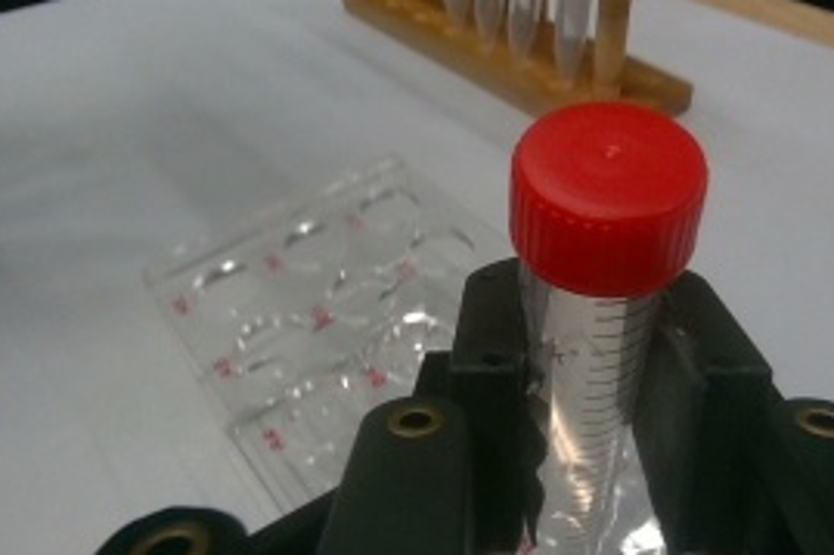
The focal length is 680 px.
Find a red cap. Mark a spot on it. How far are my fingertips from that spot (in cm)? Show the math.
Where the fingertips would meet: pixel (566, 321), depth ≈ 11.2 cm
Red cap: pixel (609, 172), depth ≈ 5.8 cm
Ahead = object depth - fingertip depth = 5.8 - 11.2 = -5.4 cm
Right of the fingertips ≈ -0.1 cm
Down from the fingertips ≈ -1.6 cm
Total distance = √(ahead² + right² + down²) = √((-5.4)² + (-0.1)² + (-1.6)²) = 5.6 cm
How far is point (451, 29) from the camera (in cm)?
40.0
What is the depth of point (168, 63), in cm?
40.6
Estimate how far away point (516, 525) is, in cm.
7.8
